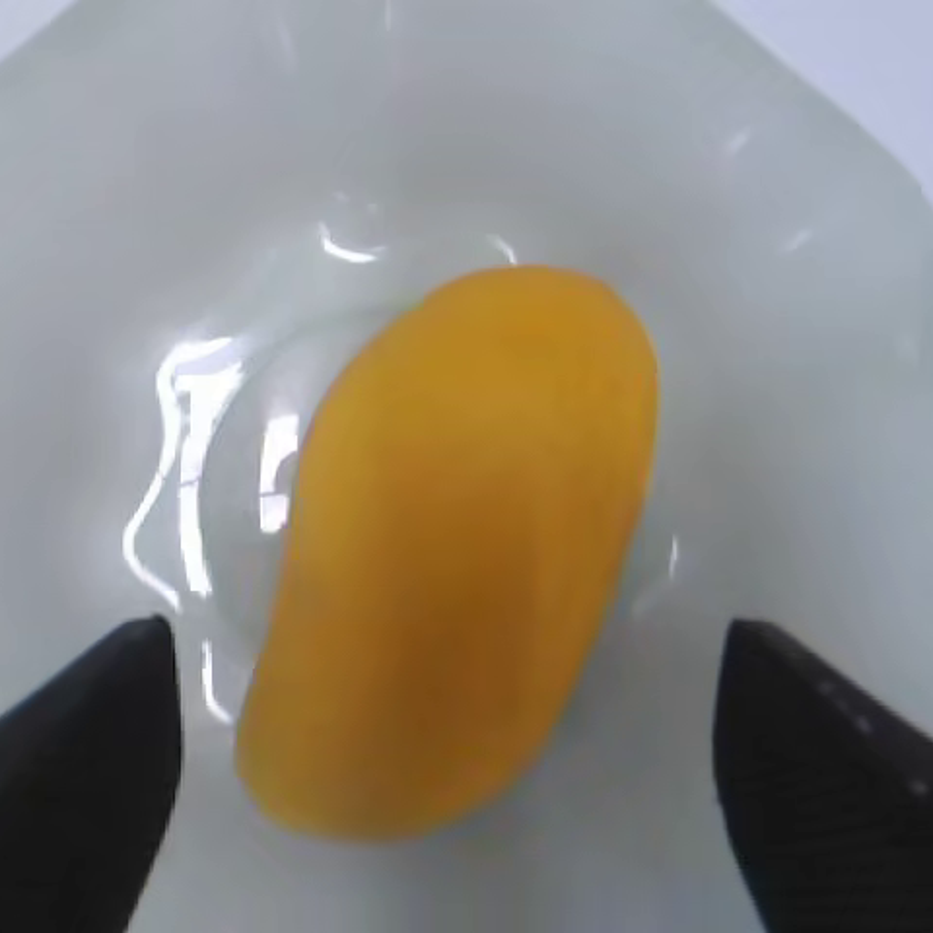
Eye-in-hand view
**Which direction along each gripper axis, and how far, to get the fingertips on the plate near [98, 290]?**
left: 6.7 cm; up: 3.4 cm; forward: 8.7 cm

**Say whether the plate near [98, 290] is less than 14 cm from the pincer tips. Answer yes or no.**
yes

